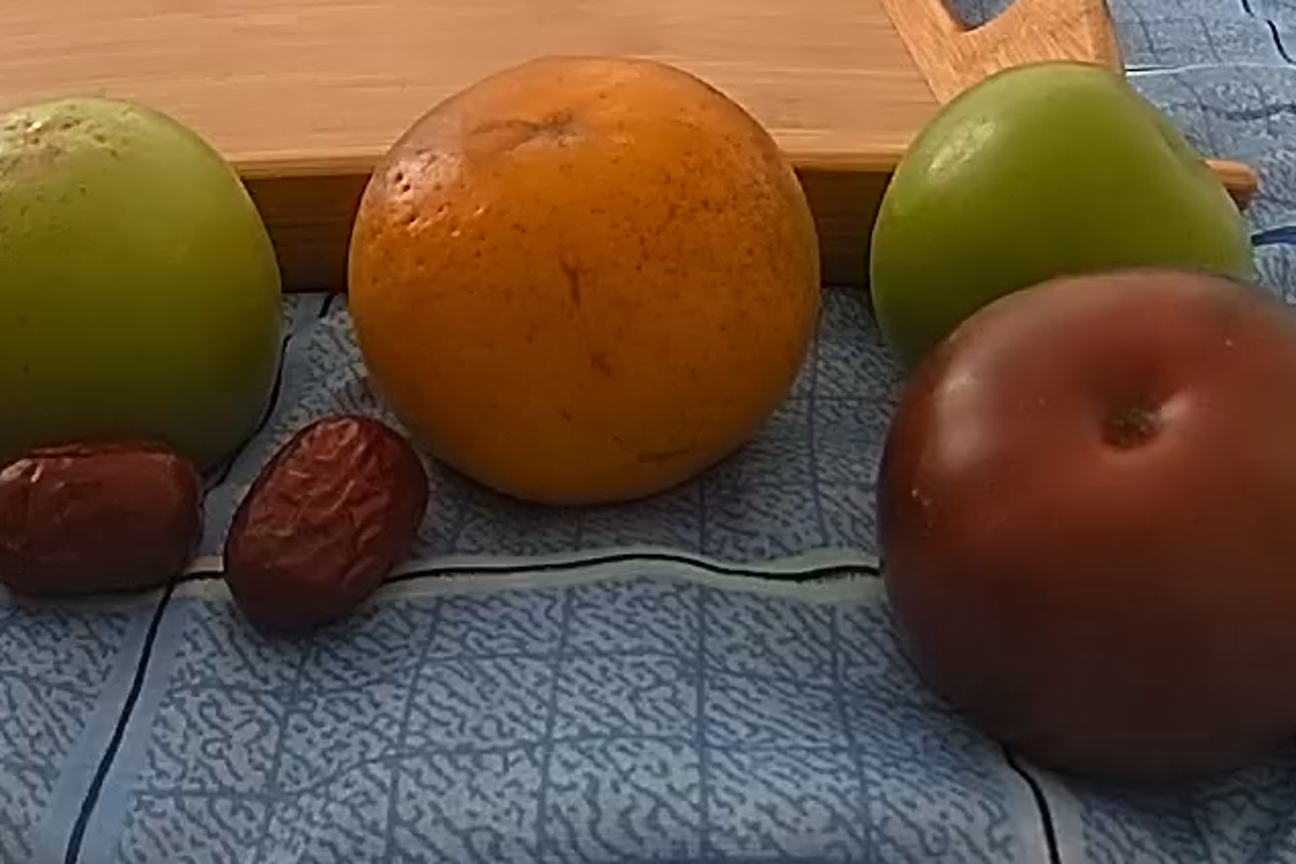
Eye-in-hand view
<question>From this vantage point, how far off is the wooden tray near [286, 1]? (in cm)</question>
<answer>36 cm.</answer>
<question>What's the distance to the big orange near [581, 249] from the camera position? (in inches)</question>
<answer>7 in.</answer>
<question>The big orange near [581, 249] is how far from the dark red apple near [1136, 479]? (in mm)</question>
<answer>75 mm.</answer>
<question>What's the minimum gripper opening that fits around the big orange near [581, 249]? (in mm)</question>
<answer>64 mm.</answer>
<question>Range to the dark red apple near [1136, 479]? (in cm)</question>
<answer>16 cm.</answer>
